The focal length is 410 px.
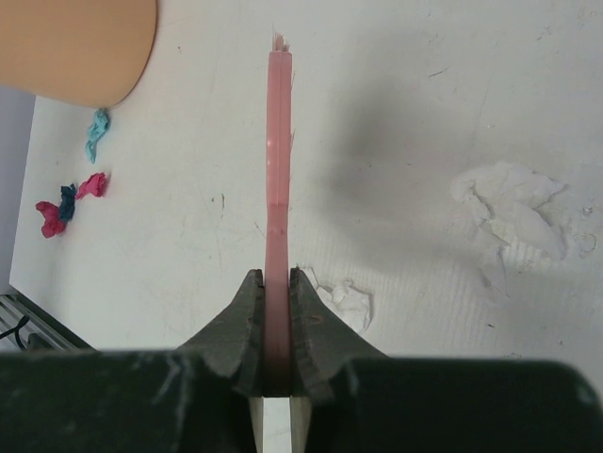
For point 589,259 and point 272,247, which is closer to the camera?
point 272,247

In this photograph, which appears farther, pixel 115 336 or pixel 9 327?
pixel 9 327

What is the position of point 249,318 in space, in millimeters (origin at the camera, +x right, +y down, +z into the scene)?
(-12, 21, 94)

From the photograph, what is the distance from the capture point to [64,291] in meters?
0.63

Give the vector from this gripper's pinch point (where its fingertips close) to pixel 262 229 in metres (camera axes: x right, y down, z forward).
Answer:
(-0.029, -0.016, 0.231)

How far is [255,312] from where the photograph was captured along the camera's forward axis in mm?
99

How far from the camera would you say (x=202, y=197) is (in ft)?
1.43

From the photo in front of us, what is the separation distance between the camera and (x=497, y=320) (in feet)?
0.83

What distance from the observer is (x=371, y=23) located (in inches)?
12.90

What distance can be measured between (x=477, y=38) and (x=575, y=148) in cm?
9.8

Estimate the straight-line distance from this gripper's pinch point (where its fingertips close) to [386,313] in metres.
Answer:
0.17

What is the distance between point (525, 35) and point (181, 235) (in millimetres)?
362

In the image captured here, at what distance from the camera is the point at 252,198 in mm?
391

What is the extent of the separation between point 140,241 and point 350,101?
320mm

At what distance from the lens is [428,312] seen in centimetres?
28.0

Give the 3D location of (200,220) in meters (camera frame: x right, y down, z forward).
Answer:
(-0.110, -0.007, 0.437)

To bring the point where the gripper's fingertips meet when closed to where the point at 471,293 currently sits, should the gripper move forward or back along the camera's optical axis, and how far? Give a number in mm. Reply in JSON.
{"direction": "forward", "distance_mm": 115}

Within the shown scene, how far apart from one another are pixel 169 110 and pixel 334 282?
12.17 inches

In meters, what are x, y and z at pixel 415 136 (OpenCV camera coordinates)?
(0.082, -0.065, 0.297)

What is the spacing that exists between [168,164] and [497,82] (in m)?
0.36

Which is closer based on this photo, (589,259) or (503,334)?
(589,259)

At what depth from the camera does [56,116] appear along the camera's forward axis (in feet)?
2.33

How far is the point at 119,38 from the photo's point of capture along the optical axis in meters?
0.49

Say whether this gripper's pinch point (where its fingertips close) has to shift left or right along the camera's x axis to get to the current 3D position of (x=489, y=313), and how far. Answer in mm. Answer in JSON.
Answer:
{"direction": "right", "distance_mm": 125}

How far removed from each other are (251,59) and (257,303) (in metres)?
0.36

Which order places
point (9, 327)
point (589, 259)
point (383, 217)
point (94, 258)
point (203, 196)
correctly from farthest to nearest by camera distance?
point (9, 327) → point (94, 258) → point (203, 196) → point (383, 217) → point (589, 259)

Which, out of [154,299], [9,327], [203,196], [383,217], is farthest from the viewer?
[9,327]
